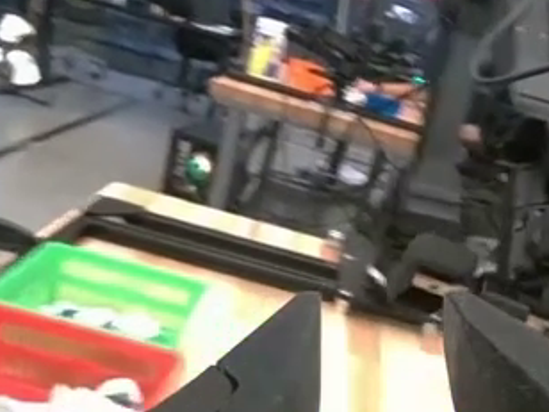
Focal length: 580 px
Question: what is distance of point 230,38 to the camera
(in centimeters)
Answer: 409.4

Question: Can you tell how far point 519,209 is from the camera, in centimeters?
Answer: 37.2

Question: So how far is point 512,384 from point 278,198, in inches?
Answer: 110.7

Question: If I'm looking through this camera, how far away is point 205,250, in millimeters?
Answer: 701

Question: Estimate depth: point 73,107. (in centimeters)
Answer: 436.4

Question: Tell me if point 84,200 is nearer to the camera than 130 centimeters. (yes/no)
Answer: No

